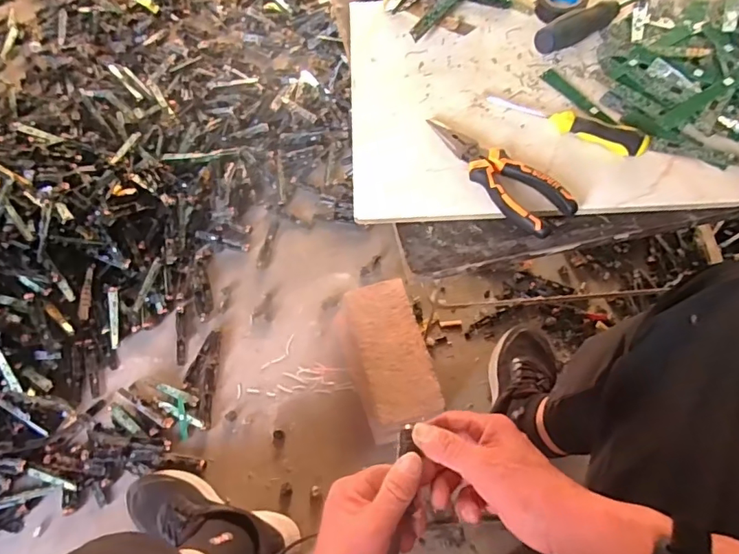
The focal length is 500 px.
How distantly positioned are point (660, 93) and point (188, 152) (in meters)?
0.767

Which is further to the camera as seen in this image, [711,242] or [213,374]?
[213,374]

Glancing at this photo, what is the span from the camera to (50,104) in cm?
102.0

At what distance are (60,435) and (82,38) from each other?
85.2 cm

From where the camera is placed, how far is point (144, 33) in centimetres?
108.9

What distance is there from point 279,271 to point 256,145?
0.262m

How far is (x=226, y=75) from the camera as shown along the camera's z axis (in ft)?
3.362

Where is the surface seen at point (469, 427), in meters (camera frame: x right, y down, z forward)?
(0.077, 0.116, 0.389)

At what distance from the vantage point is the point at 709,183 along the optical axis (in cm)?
44.1

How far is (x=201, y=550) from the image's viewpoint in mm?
541

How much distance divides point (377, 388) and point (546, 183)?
39.6 centimetres

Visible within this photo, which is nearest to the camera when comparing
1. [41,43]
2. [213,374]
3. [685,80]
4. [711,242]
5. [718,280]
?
[718,280]

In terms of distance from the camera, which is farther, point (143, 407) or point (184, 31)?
point (184, 31)

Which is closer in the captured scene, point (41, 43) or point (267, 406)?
point (267, 406)

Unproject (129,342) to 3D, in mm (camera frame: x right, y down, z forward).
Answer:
(-404, 110, 831)

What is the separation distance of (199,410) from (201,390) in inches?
1.29

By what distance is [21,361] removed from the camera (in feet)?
2.496

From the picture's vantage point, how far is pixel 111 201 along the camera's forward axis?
0.833m

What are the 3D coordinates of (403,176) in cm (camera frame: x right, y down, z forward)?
(3.0, -9.2, 45.6)

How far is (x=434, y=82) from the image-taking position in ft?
1.645

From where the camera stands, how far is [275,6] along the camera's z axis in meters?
1.128

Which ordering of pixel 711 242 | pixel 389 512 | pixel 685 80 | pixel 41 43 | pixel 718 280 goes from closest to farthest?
pixel 389 512
pixel 718 280
pixel 685 80
pixel 711 242
pixel 41 43

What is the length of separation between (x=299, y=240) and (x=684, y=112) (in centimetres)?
62.5
